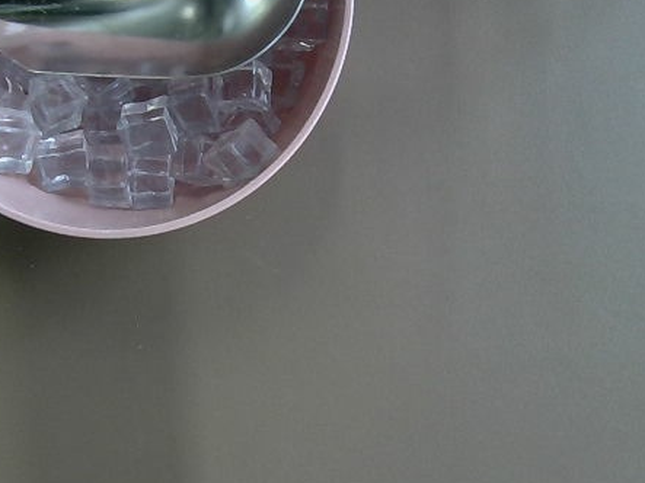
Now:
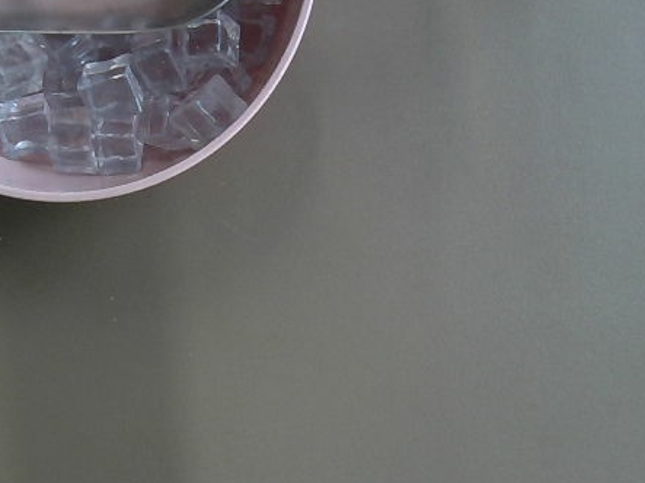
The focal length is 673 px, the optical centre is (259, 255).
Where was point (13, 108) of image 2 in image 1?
[52, 144]
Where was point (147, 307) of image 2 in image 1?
[172, 335]
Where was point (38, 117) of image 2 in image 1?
[77, 153]
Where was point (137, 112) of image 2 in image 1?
[172, 151]
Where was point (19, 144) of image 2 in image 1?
[57, 178]
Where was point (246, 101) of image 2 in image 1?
[278, 144]
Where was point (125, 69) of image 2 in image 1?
[163, 111]
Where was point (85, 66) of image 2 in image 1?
[123, 106]
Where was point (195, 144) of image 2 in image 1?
[227, 183]
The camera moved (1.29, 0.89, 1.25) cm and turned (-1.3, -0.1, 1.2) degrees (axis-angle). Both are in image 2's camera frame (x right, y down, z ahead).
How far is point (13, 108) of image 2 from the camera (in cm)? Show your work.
In image 1: (52, 144)
Lens distortion: small
With the camera's turn undone = (52, 144) rotated by (1.3, 0.1, -1.2) degrees = (50, 133)
Disparity in x = 50 - 13 = 37 px
Pixels from centre = 50 - 259 = -209 px
Depth = (focal length * move right - pixels from centre * move ahead) / disparity = (673 * 1.29 - (-209) * 1.25) / 37 = (868.17 - (-261.25)) / 37 = 1129.42 / 37 = 30.5 cm
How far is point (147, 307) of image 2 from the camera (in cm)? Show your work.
In image 1: (172, 335)
Lens distortion: small
With the camera's turn undone = (172, 335) rotated by (1.3, 0.1, -1.2) degrees = (175, 321)
Disparity in x = 175 - 147 = 28 px
Pixels from centre = 175 - 259 = -84 px
Depth = (focal length * move right - pixels from centre * move ahead) / disparity = (673 * 1.29 - (-84) * 1.25) / 28 = (868.17 - (-105)) / 28 = 973.17 / 28 = 34.8 cm
